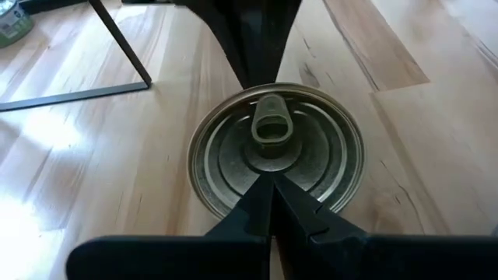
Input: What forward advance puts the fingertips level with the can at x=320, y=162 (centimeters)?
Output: 1.2 cm
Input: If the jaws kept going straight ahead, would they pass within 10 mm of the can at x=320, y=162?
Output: no
